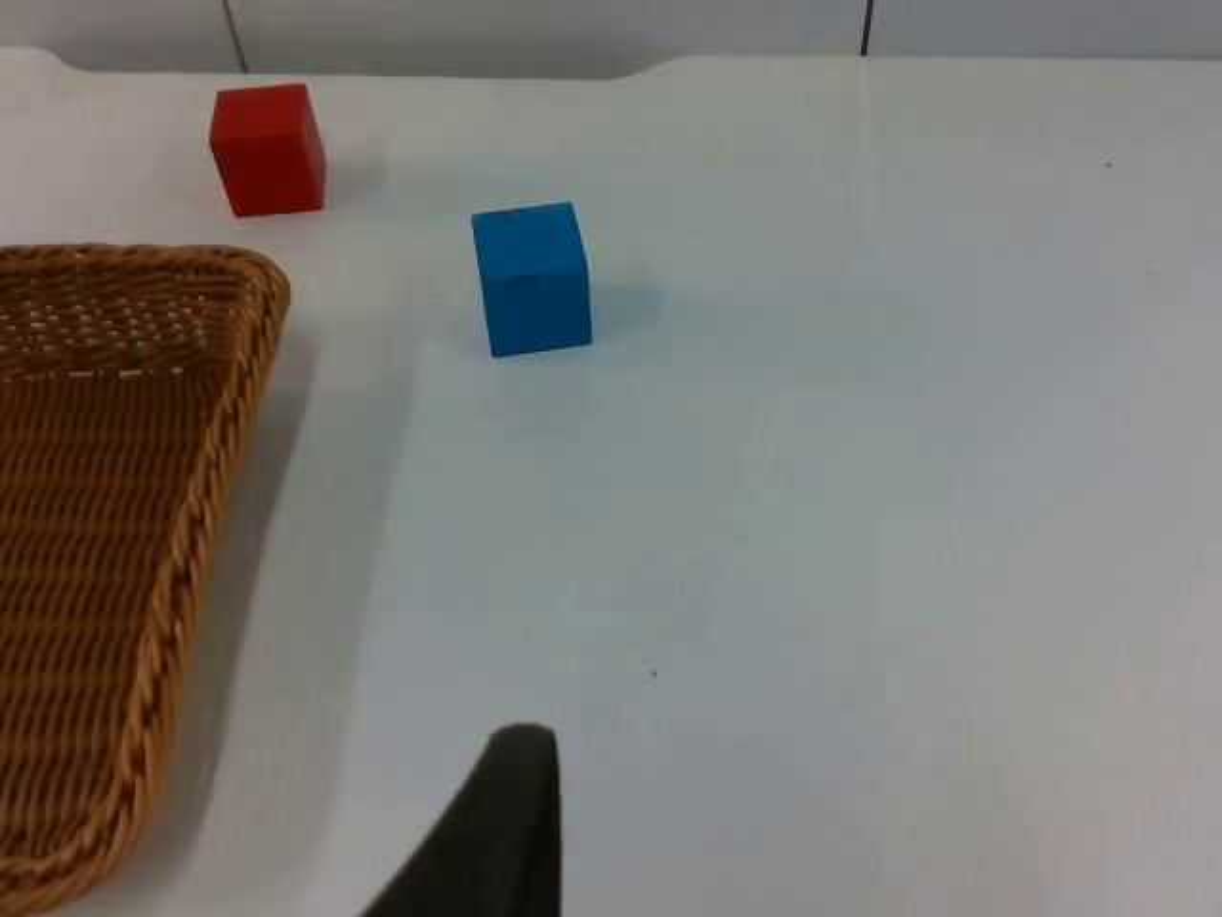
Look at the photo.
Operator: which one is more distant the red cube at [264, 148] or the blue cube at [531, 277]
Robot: the red cube
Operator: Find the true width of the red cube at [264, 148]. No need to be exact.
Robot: 2 in
